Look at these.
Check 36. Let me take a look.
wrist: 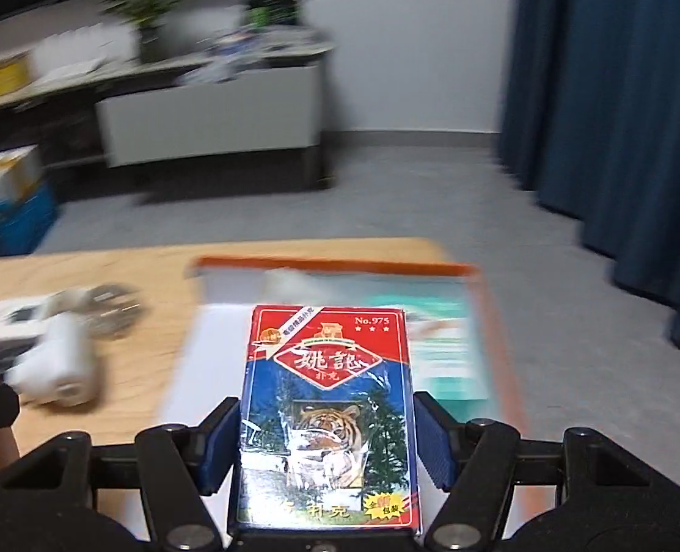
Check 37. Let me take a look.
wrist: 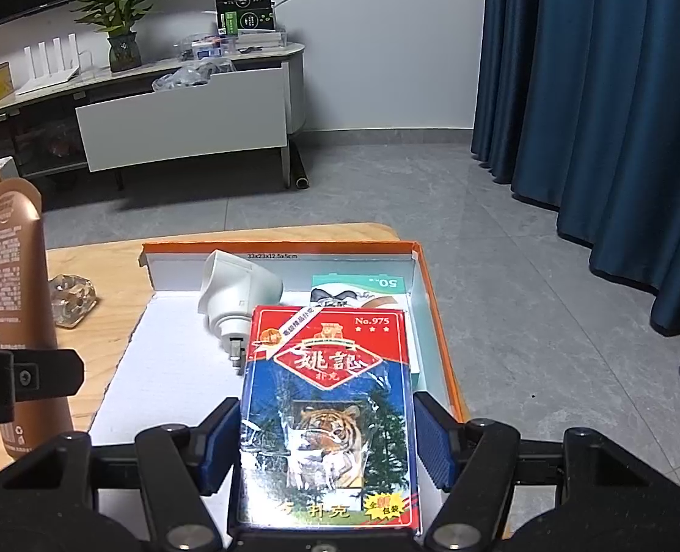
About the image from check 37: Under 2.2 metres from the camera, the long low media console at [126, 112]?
yes
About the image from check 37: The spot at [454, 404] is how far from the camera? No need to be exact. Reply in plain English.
0.23 metres, roughly.
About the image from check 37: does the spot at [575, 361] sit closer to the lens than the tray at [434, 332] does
no
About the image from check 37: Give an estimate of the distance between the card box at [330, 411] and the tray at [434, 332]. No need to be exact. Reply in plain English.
About 0.16 metres, straight-line.
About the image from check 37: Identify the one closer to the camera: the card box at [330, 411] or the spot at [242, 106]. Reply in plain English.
I'd say the card box at [330, 411].
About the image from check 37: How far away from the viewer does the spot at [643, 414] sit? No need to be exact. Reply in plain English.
Around 0.71 metres.
